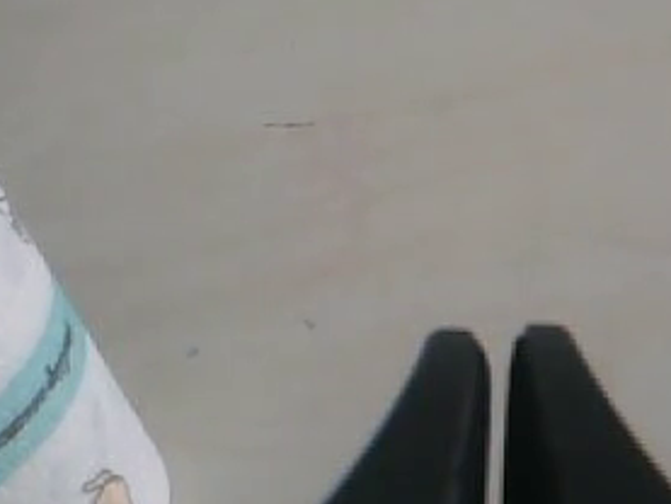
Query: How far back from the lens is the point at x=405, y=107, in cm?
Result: 47.6
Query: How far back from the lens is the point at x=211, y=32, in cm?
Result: 57.2
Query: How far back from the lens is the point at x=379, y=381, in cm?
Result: 37.1
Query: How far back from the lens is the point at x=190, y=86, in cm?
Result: 54.1
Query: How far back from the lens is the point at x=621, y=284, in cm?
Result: 36.7
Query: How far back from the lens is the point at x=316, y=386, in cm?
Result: 38.0
